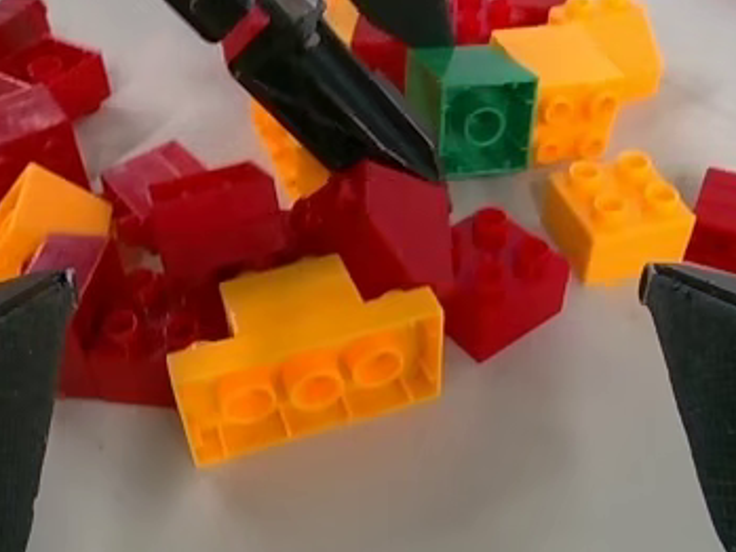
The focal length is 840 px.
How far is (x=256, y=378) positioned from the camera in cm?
18.0

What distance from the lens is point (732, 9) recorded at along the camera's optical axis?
0.342 m

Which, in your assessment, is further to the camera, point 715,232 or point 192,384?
point 715,232

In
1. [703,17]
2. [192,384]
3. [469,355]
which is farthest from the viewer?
[703,17]

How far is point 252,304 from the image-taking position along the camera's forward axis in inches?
7.48

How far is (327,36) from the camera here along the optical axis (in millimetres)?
200

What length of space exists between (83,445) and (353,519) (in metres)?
0.068

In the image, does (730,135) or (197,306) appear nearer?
(197,306)

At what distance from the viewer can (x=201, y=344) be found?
0.604 ft

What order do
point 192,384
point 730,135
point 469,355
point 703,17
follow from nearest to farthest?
point 192,384 < point 469,355 < point 730,135 < point 703,17

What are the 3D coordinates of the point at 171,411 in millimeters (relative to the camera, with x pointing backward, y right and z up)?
(-204, -48, -33)

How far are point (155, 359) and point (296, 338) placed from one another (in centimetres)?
3.7

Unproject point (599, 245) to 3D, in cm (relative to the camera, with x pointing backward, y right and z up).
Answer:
(-22.2, 6.0, 0.8)

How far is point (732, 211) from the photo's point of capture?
23.0 centimetres

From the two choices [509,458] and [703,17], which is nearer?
[509,458]

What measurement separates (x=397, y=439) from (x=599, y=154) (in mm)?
127

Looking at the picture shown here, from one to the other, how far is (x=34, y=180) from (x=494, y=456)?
144 mm

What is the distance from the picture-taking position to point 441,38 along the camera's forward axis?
0.860 ft

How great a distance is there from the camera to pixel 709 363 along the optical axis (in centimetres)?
9.0

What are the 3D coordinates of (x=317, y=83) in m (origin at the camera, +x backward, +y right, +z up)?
(-0.204, -0.013, 0.048)

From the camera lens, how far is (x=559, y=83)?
0.253 m

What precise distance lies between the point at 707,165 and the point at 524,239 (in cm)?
8.7

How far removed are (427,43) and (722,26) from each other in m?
0.142
